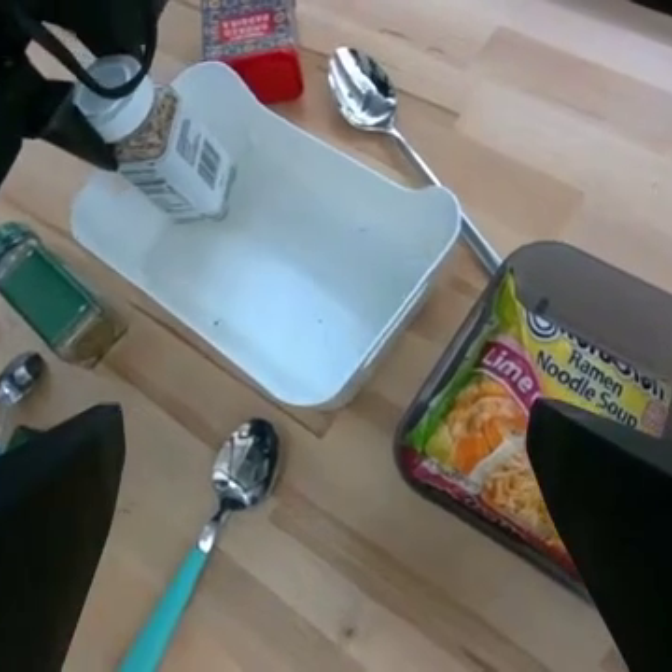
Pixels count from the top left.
(1) To give the white lid at 118,114 more sideways clearance from the spoon at 357,81, which way should the white lid at 118,114 be slid in the image, right or left?
Solution: left
(2) Suppose the image is rotated so its right edge becomes the top edge. Would the white lid at 118,114 be below or above the spoon at 357,81?
Solution: below
